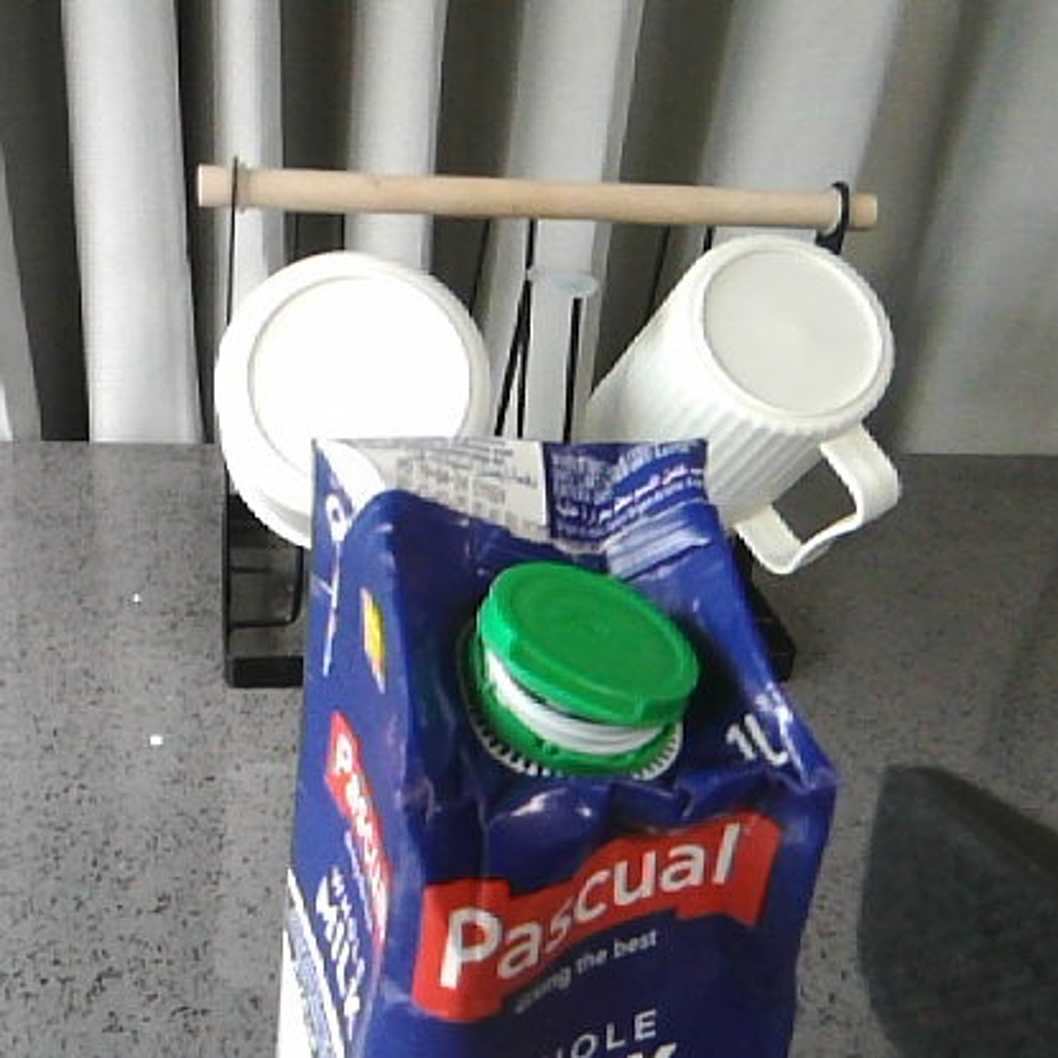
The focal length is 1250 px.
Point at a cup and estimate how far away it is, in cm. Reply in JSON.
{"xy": [766, 358], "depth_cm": 41.0}
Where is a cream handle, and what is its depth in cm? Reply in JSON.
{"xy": [862, 465], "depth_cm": 41.1}
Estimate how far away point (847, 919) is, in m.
0.39
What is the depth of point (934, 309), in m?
0.68
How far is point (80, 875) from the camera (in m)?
0.39
